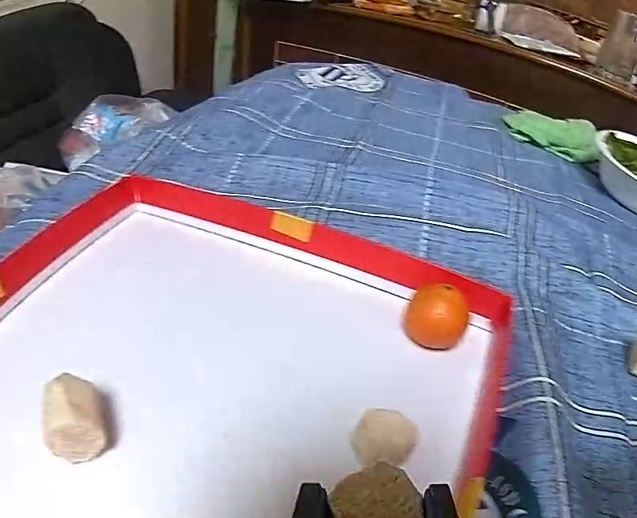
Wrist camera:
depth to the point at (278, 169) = 39 centimeters
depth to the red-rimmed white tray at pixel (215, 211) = 30 centimeters
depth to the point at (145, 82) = 140 centimeters
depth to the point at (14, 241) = 28 centimeters
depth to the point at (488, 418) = 18 centimeters
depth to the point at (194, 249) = 29 centimeters
